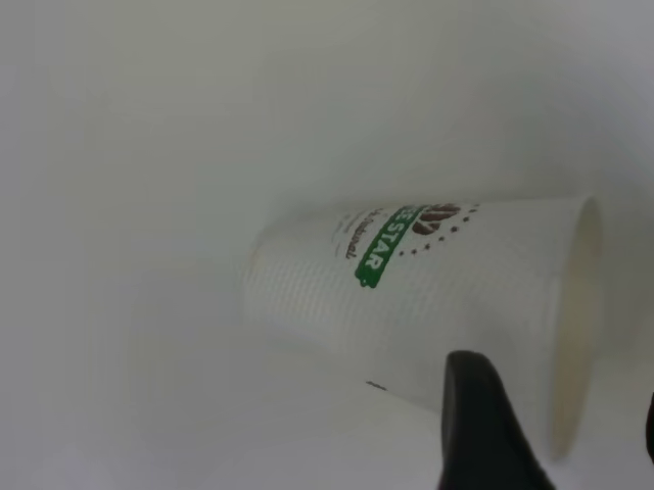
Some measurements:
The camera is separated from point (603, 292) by 26 cm.
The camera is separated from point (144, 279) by 35 cm.
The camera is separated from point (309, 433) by 31 cm.
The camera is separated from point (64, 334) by 37 cm.
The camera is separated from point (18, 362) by 39 cm.
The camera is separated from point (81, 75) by 36 cm.
